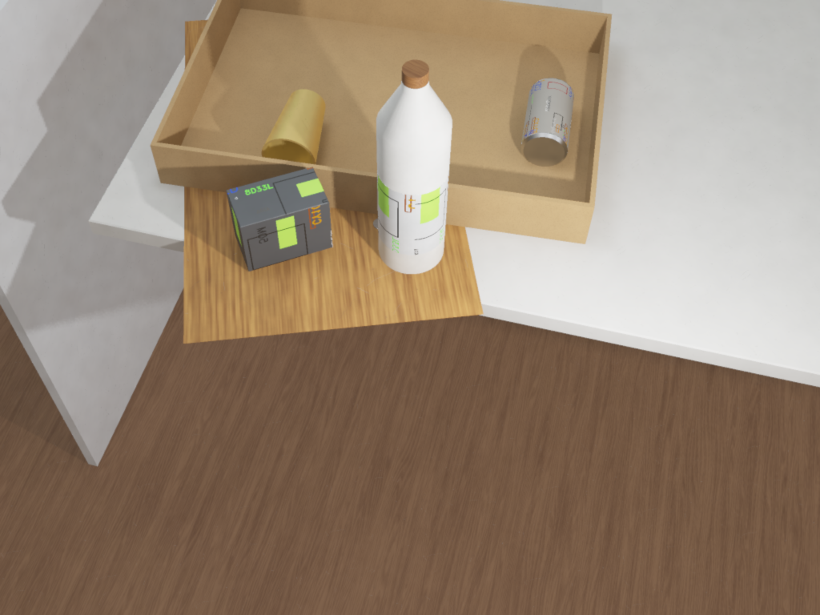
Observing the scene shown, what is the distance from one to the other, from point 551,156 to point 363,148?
10.65 inches

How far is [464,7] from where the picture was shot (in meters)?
1.540

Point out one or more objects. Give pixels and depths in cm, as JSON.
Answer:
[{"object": "cup", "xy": [297, 129], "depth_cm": 135.5}, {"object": "box", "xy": [280, 218], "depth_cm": 124.6}]

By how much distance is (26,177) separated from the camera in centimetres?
154.9

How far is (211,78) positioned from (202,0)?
645 millimetres

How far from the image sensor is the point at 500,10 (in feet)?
5.026

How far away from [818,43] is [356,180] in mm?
821

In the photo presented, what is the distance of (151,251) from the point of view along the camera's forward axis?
6.856 ft

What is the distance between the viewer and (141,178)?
4.591ft

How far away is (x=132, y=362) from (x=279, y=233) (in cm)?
97.0

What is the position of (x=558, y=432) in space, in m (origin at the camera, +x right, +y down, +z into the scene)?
(0.317, 0.268, 2.108)

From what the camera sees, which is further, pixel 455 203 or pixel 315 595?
pixel 315 595

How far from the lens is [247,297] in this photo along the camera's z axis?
128.1 cm

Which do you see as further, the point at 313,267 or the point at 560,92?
the point at 560,92

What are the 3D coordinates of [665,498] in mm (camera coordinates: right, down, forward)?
(524, 391, 2023)

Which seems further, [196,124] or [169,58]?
[169,58]

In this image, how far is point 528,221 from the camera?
1324 millimetres

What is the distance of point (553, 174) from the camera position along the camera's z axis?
1412mm
